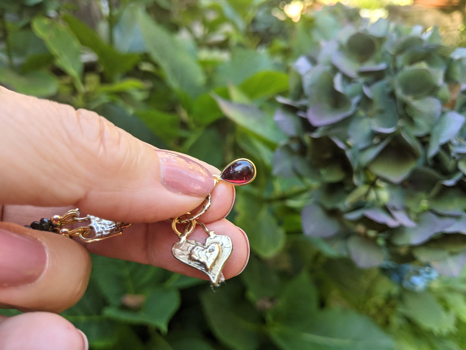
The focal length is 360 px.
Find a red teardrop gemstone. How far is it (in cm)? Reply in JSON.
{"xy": [238, 172], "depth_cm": 9.9}
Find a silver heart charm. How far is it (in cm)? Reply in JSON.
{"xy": [205, 254], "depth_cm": 9.6}
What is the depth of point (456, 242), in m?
0.118
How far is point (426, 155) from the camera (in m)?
0.118
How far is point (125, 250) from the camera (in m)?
0.126
